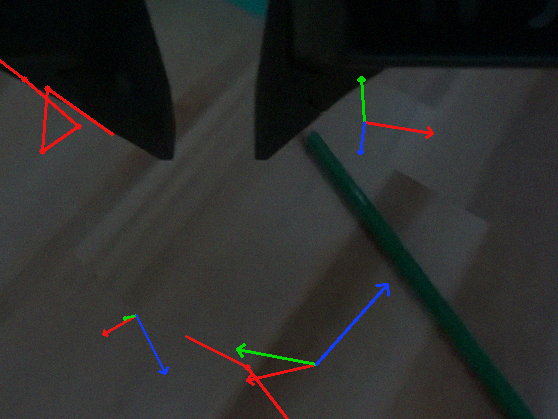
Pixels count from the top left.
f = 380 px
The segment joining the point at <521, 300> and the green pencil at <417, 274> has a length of four centimetres.
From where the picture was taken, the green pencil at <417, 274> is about fifteen centimetres away.
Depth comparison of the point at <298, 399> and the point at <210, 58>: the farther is the point at <210, 58>.
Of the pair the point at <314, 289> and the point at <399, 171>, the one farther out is the point at <399, 171>.
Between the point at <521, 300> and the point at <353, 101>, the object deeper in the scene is the point at <353, 101>.
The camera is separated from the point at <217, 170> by seventeen centimetres.
